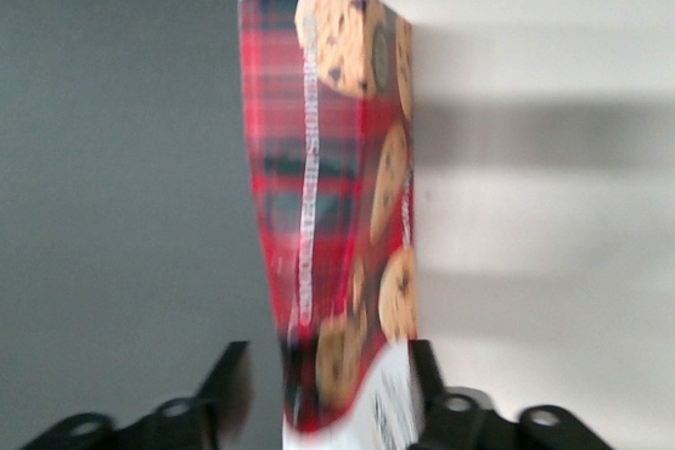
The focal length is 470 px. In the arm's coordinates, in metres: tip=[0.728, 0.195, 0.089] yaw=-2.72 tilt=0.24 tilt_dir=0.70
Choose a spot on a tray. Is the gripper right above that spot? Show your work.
Tray: at (579, 45)
Spot straight below the gripper: (348, 312)
Error right in the image ≈ 0.080 m
Error up in the image ≈ 0.103 m
Image right, in the arm's axes = (cos(yaw), sin(yaw)) = (cos(-2.72), sin(-2.72)) = (-0.912, -0.409)
Image up, in the arm's axes = (-sin(yaw), cos(yaw)) = (0.409, -0.912)
Move = error right · image right + error up · image up = 0.080 · (-0.912, -0.409) + 0.103 · (0.409, -0.912) = (-0.031, -0.127) m
New position = tip + move = (0.728, 0.195) + (-0.031, -0.127) = (0.697, 0.068) m
Length of the move = √((-0.031)² + (-0.127)²) = 0.131 m
Lined up (within 0.02 m)? 0.131 ≥ 0.02, so no
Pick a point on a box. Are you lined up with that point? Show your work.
Box: at (325, 52)
Spot straight below the gripper: (348, 312)
Error right in the image ≈ 0.013 m (measured parallel to the ground, though from here the point appears left of the landing spot)
Error up in the image ≈ 0.097 m
Image right, in the arm's axes = (cos(yaw), sin(yaw)) = (cos(-2.72), sin(-2.72)) = (-0.912, -0.409)
Image up, in the arm's axes = (-sin(yaw), cos(yaw)) = (0.409, -0.912)
Move = error right · image right + error up · image up = 0.013 · (-0.912, -0.409) + 0.097 · (0.409, -0.912) = (0.028, -0.094) m
New position = tip + move = (0.728, 0.195) + (0.028, -0.094) = (0.756, 0.101) m
Length of the move = √(0.028² + (-0.094)²) = 0.098 m
Lined up (within 0.02 m)? 0.098 ≥ 0.02, so no
